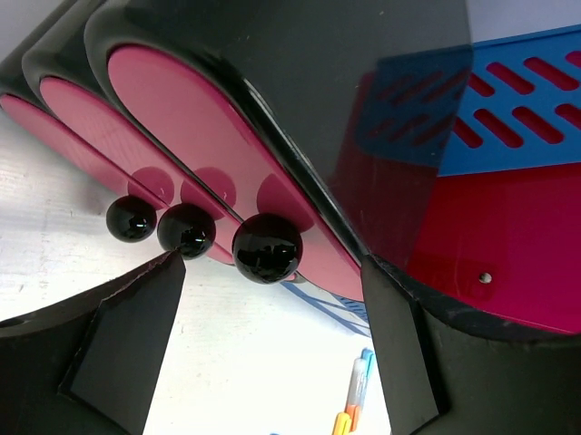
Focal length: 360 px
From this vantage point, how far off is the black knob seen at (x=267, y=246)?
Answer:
It's 143 millimeters away.
